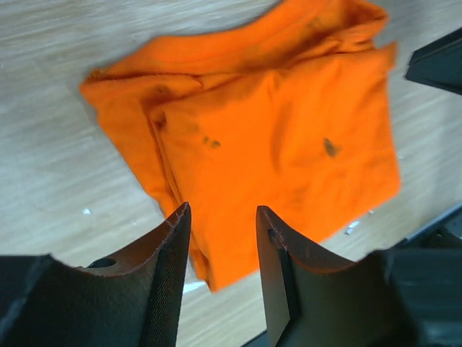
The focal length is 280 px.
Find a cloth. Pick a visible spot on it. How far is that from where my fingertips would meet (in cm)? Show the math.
Where the fingertips would meet: pixel (225, 209), depth ≈ 14.9 cm
Cloth: pixel (263, 112), depth ≈ 21.1 cm
Ahead = object depth − fingertip depth = 21.1 − 14.9 = 6.2 cm
Right of the fingertips ≈ 2.7 cm
Down from the fingertips ≈ -6.5 cm
Straight-line distance = √(ahead² + right² + down²) = √(6.2² + 2.7² + (-6.5)²) = 9.4 cm
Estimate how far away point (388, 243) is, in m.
0.433
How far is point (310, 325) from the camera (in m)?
0.062
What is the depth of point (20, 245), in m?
0.198
